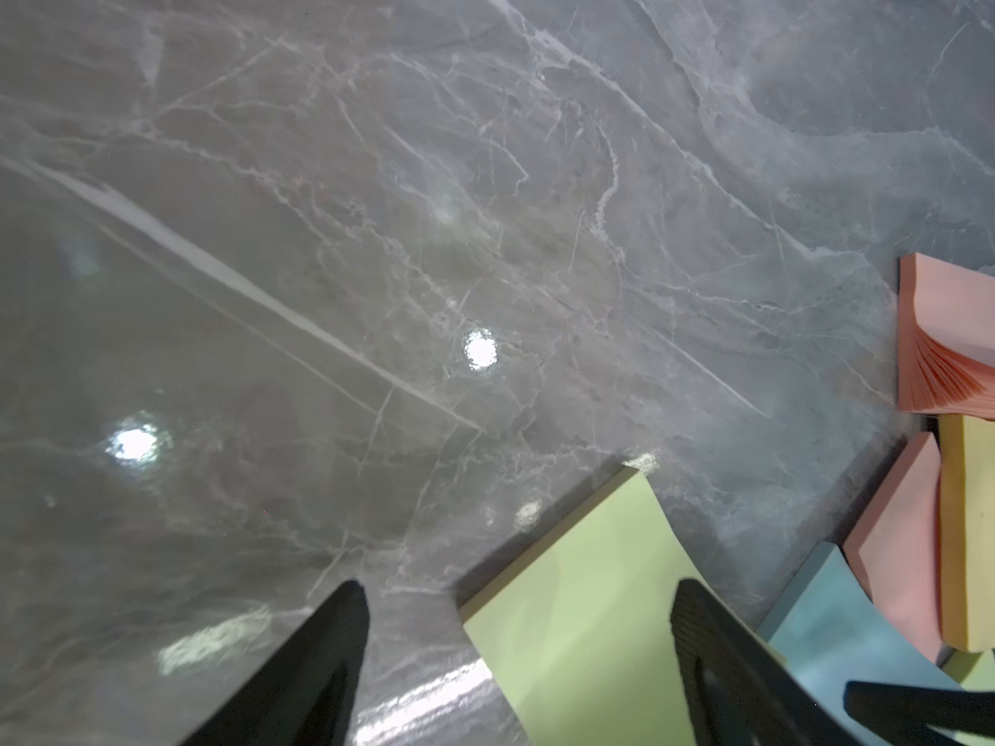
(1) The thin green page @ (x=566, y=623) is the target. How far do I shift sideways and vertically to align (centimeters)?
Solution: 1.5 centimetres to the right, 4.6 centimetres down
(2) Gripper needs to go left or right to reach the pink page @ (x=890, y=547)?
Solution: right
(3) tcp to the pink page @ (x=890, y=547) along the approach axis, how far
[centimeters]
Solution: 7.4 centimetres
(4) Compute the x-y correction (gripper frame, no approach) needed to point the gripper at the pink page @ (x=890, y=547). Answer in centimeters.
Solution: 17.0 centimetres to the right, 6.9 centimetres down
